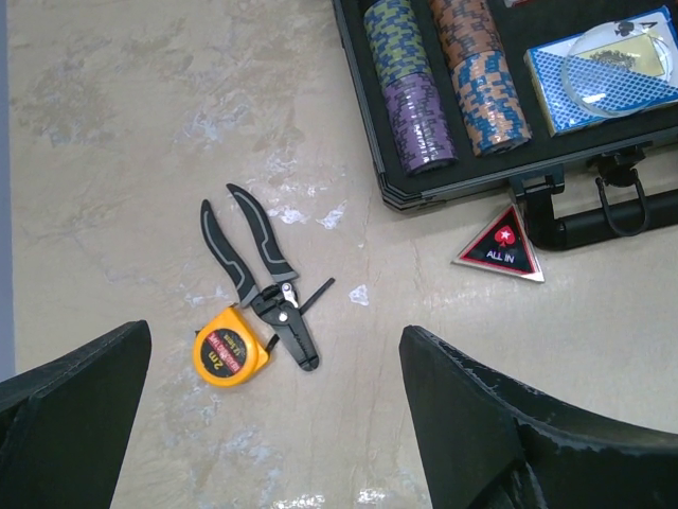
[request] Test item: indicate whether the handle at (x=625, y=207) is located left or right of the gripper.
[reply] Right
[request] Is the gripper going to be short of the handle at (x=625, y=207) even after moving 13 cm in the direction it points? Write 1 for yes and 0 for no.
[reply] 1
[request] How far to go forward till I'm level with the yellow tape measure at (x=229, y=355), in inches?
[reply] 4.3 in
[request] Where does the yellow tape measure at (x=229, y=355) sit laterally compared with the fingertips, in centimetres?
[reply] Left: 4.9 cm
